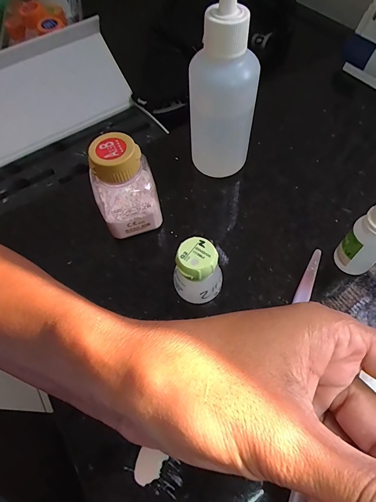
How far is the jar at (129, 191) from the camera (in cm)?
21.6
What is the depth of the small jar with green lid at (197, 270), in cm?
20.1
